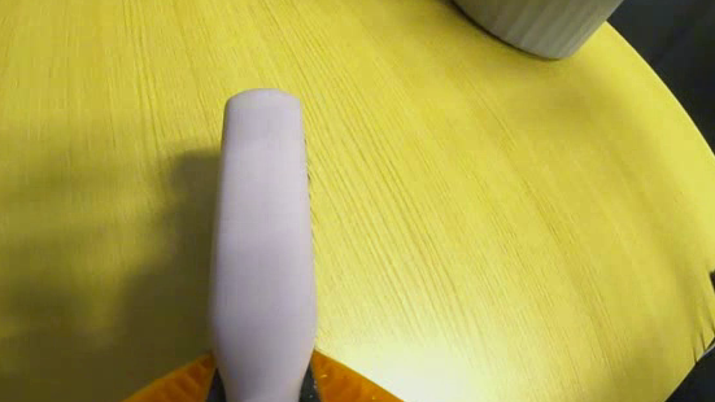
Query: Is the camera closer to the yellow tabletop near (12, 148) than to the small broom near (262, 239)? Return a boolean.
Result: false
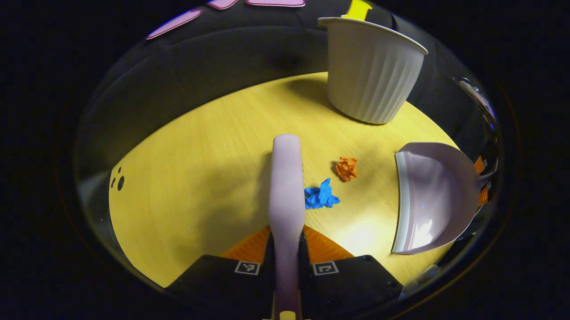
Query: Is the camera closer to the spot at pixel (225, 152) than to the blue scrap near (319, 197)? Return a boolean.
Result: false
